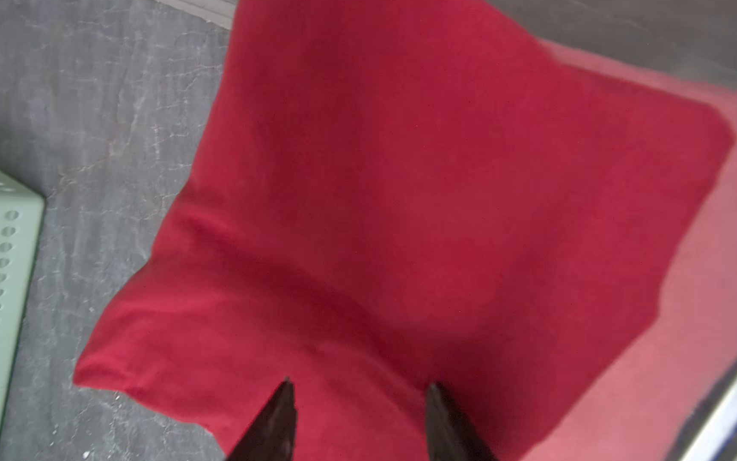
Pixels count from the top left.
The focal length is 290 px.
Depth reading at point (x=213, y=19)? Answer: 21.5 cm
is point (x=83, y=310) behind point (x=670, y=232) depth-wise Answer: yes
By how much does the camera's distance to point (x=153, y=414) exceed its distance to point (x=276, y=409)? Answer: 17.1 cm
